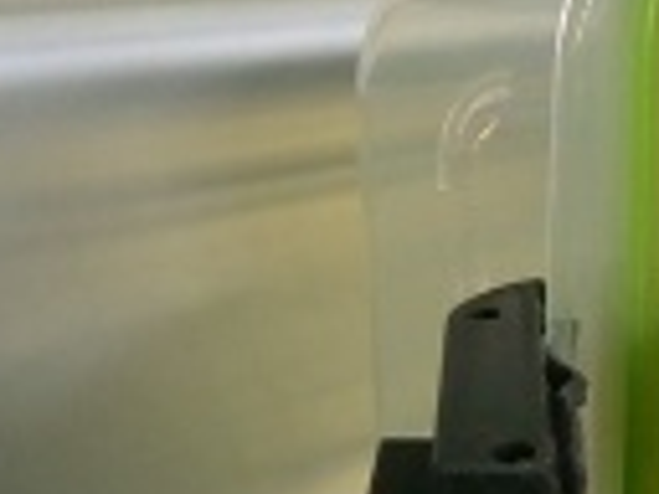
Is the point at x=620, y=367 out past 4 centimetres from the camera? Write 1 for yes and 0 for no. 1
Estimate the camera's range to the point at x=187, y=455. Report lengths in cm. 17.1 centimetres
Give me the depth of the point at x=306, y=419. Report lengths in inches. 7.2 inches
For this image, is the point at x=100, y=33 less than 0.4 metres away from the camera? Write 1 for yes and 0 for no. 1
